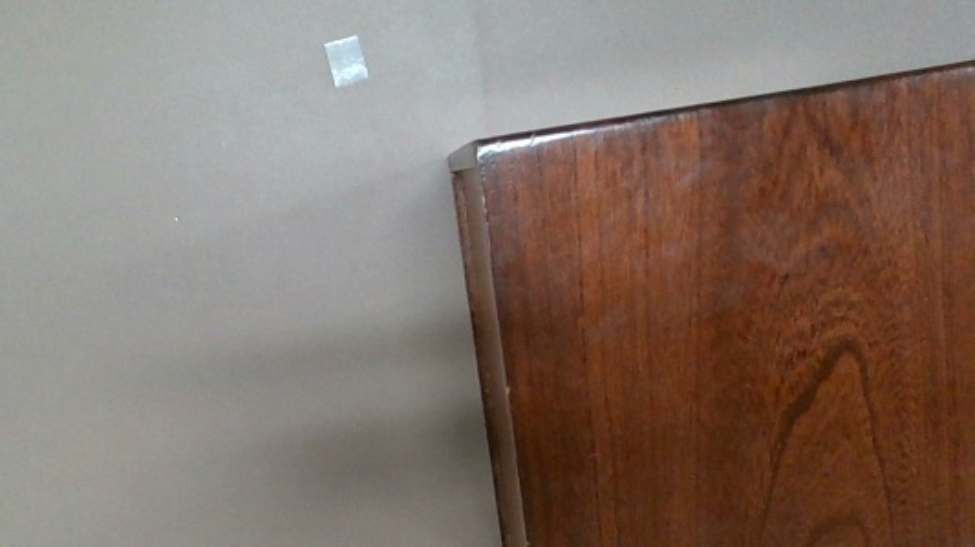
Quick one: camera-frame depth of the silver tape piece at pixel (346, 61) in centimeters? 49.1 centimetres
